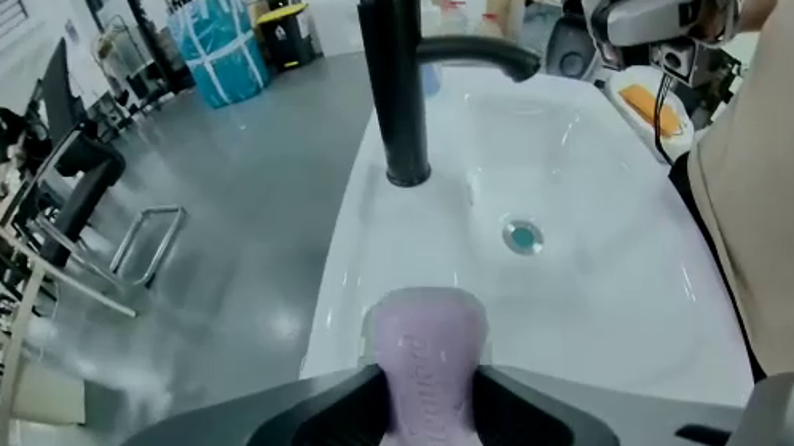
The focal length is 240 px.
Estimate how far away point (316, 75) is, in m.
1.63
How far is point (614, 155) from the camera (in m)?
0.27
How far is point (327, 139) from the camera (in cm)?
113.0
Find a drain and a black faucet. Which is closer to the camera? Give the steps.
Drain: pixel (523, 234), depth ≈ 30.9 cm
Black faucet: pixel (397, 58), depth ≈ 12.9 cm
Compare the depths: 12.9 < 30.9
Closer to the camera: black faucet
